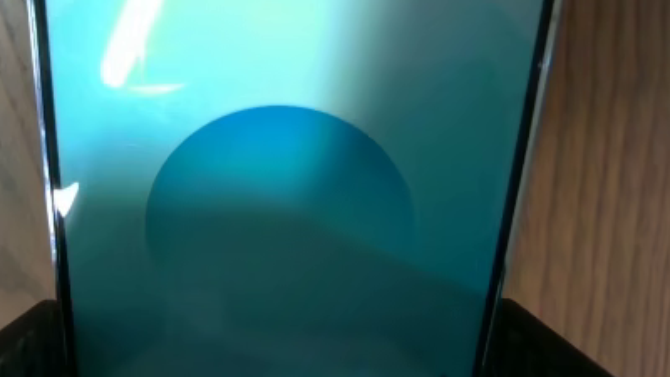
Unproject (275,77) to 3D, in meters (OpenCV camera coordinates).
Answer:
(-0.008, -0.015, 0.073)

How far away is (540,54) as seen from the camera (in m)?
0.075

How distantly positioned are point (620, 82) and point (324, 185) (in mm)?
205

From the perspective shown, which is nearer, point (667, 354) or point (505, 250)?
point (505, 250)

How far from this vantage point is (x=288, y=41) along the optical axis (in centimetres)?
7.2

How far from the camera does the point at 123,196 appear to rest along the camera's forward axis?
0.252 feet

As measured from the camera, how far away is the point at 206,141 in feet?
0.247

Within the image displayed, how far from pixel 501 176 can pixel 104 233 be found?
2.31 inches

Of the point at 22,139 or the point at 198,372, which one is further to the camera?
the point at 22,139

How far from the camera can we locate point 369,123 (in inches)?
3.03

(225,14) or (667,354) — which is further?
(667,354)

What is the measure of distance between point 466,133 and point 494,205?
0.012 m

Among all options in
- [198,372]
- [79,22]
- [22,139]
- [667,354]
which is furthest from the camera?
[667,354]

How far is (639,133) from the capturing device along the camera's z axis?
254mm

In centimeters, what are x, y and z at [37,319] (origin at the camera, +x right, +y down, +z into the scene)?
(-4.8, 2.1, 8.4)

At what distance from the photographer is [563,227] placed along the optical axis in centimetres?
26.6

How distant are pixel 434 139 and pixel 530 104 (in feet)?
0.044

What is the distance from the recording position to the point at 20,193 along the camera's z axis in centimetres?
18.8

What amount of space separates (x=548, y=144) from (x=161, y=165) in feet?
0.670

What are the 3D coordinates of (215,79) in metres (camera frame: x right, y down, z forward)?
(-0.016, -0.015, 0.072)

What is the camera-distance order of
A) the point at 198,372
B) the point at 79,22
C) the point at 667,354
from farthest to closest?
1. the point at 667,354
2. the point at 198,372
3. the point at 79,22

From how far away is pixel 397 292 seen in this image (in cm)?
8.7

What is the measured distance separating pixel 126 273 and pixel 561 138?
210 millimetres
